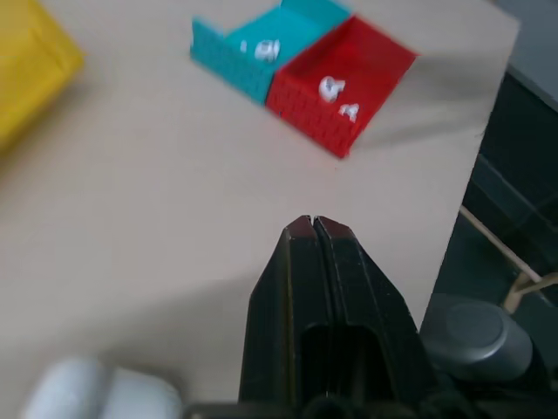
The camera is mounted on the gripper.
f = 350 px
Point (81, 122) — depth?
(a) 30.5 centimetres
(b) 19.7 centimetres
(b)
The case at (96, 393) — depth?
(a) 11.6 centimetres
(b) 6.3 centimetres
(a)
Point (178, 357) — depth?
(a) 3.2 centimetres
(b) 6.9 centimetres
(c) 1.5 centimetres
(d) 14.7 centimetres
(d)
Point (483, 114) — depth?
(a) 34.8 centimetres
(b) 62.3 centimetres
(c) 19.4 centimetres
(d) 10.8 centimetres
(a)
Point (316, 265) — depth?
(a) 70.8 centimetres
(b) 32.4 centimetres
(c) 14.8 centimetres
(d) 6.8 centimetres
(d)
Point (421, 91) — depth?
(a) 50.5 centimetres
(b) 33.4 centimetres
(b)
